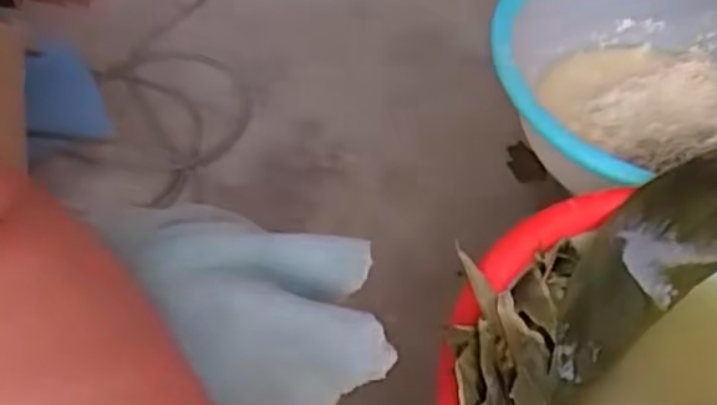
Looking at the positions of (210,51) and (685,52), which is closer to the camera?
(685,52)

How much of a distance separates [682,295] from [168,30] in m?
1.046

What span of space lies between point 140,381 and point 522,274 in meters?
0.363

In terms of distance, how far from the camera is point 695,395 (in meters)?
0.581

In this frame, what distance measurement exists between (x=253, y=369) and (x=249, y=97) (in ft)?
3.007

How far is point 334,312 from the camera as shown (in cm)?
39.7

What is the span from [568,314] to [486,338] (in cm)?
10.3

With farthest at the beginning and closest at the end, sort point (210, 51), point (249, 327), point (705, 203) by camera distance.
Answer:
point (210, 51) > point (705, 203) > point (249, 327)

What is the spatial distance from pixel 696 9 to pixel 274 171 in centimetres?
59.6

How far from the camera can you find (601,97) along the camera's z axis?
82.4cm

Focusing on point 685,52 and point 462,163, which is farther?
point 462,163

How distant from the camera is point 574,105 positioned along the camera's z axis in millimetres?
838

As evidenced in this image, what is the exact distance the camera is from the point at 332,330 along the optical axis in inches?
15.15

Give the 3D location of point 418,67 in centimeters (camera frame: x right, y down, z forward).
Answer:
(9.6, -21.4, 125.3)

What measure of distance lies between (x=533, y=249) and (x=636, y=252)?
9.1 centimetres

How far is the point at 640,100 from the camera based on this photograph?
2.688 ft

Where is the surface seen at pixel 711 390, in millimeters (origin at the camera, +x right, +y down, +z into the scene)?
(265, 141, 581)

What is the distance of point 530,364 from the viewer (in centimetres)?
56.5

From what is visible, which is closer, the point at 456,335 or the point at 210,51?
the point at 456,335

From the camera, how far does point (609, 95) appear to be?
0.816 meters

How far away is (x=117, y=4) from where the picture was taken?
1442 millimetres

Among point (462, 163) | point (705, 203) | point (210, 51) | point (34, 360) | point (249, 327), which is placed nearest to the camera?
point (34, 360)

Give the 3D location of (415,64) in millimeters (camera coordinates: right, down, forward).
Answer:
(92, -224, 1277)
